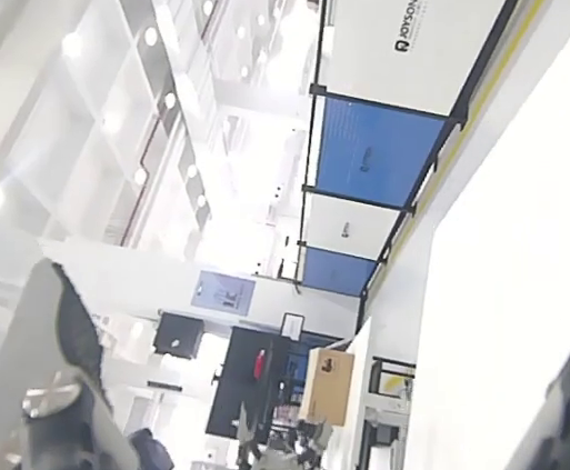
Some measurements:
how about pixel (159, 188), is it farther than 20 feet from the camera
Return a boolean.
True
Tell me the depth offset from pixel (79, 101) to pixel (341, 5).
Roughly -16.2 feet.
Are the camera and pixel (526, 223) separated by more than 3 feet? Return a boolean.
False
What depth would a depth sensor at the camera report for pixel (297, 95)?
Looks like 28.6 feet.
